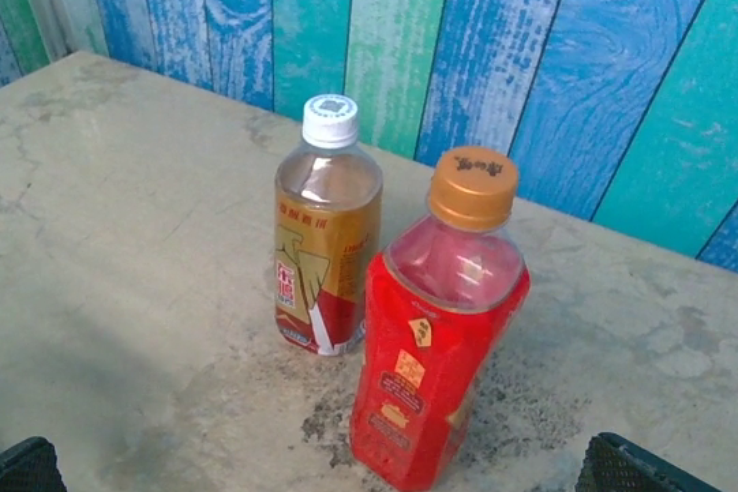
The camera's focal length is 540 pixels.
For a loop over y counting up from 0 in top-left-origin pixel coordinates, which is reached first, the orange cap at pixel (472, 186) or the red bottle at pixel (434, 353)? The orange cap.
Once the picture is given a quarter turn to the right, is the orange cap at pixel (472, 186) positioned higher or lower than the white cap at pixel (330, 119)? Lower.
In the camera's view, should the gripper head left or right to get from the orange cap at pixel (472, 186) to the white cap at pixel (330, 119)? Left.
